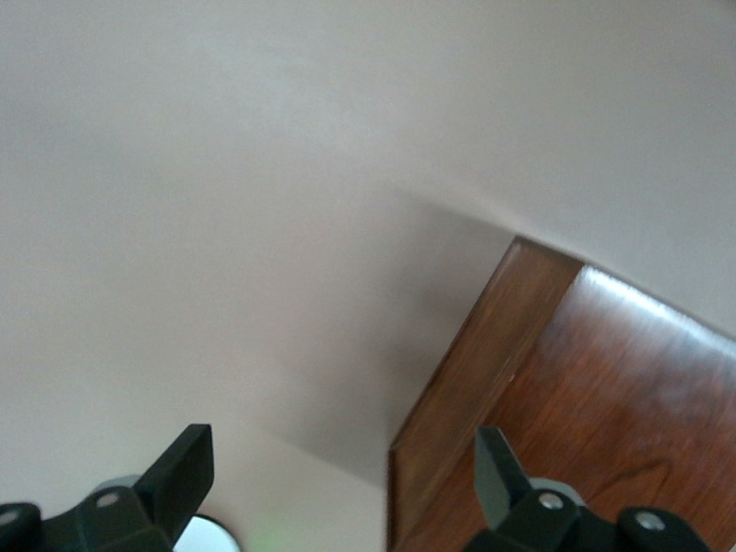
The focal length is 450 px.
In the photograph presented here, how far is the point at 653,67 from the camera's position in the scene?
51.3cm

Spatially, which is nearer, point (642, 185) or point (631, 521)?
point (631, 521)

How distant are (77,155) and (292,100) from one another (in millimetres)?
290

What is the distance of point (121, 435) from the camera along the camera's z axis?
0.647 meters

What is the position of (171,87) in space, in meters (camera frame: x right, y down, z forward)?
(-0.247, -0.238, 0.546)

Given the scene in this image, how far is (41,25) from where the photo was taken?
53.9 cm

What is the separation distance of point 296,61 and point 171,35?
154 millimetres

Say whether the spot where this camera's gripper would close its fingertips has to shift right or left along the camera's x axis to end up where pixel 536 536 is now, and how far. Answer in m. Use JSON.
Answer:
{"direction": "right", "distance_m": 0.046}

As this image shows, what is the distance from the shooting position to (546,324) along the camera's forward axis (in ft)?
1.202

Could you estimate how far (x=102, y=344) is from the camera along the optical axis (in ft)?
2.033

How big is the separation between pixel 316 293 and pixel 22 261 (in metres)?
0.406

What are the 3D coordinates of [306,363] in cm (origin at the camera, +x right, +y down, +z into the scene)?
(-8.9, 11.4, 61.0)

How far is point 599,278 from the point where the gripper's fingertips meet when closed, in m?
0.280

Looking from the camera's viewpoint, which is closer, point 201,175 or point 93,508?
point 93,508

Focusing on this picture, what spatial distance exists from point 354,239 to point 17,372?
1.718 feet

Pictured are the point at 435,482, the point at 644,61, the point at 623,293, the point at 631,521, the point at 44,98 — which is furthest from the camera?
the point at 44,98

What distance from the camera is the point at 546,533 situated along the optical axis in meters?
0.095

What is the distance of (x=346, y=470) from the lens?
2.098 ft

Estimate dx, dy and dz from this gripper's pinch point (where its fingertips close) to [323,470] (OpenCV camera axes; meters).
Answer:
(-0.059, 0.212, 0.477)

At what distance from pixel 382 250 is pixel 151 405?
1.313 ft

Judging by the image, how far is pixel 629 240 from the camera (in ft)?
1.817

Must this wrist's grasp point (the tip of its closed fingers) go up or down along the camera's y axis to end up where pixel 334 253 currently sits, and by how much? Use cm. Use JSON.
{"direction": "up", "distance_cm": 9.8}

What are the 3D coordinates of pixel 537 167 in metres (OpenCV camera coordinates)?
(0.203, -0.139, 0.542)

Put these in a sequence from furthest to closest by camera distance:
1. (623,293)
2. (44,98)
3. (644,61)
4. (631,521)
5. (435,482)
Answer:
(44,98) > (644,61) > (435,482) > (623,293) > (631,521)

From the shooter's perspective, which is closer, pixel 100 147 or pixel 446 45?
pixel 446 45

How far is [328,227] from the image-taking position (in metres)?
0.571
